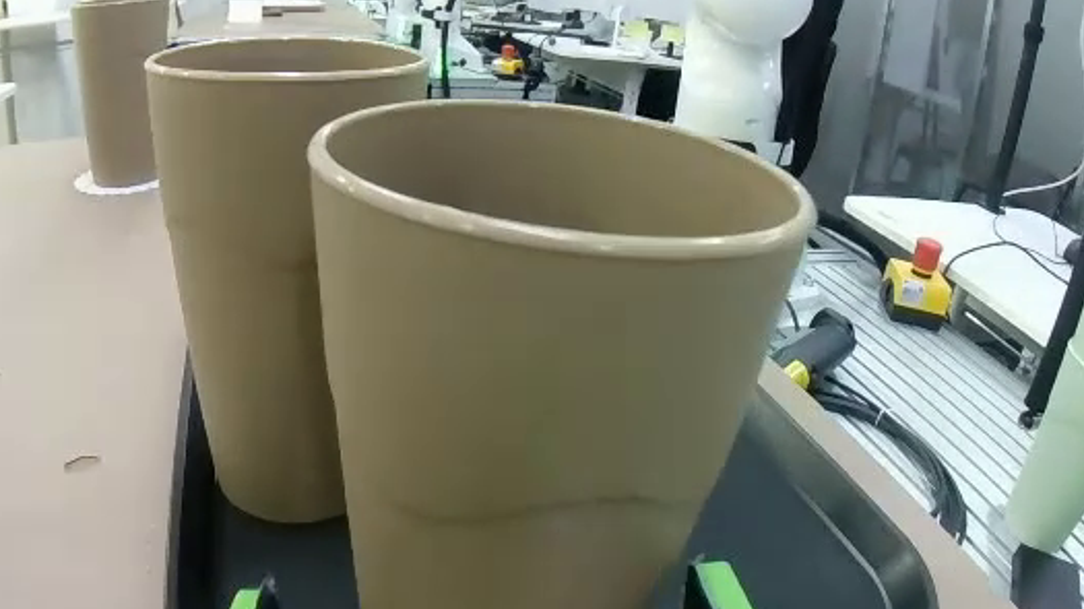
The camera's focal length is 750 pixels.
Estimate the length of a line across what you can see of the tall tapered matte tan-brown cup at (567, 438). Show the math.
Real size ≈ 6.7 cm
Edges: (343, 456), (739, 425)
Size in the image = √((739 − 343)² + (456 − 425)²) = 397 px
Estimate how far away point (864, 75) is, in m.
3.132
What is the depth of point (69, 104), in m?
3.140
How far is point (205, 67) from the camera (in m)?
0.225
